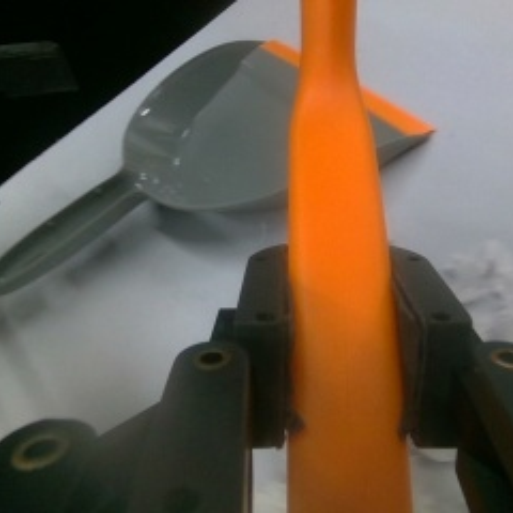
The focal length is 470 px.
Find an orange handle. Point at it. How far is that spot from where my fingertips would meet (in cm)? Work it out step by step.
Where the fingertips would meet: at (331, 282), depth ≈ 11.2 cm
Orange handle: at (347, 445), depth ≈ 7.6 cm
Forward = object depth - fingertip depth = 7.6 - 11.2 = -3.6 cm
Right of the fingertips ≈ 0.0 cm
Down from the fingertips ≈ 2.5 cm
Distance = √(forward² + right² + down²) = √((-3.6)² + 0.0² + 2.5²) = 4.4 cm
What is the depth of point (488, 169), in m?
0.232
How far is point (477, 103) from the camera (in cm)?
25.9
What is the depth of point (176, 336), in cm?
24.3
